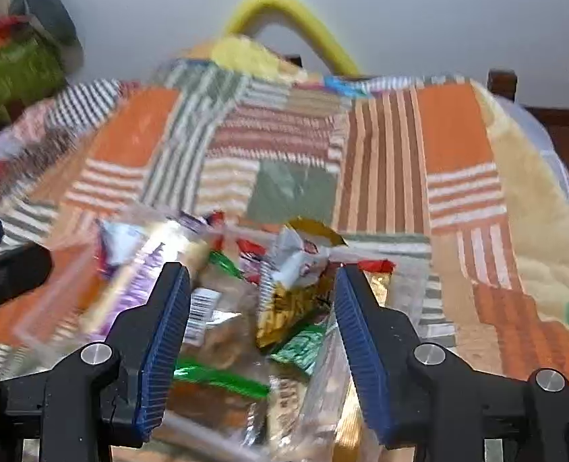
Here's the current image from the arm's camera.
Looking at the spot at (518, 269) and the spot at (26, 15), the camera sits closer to the spot at (518, 269).
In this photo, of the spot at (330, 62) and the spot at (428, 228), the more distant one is the spot at (330, 62).
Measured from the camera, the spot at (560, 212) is forty-three centimetres away.
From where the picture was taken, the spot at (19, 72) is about one hundred thirty centimetres away.
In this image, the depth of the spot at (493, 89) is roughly eighty-one centimetres.
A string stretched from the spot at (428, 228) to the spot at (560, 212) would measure seventeen centimetres.
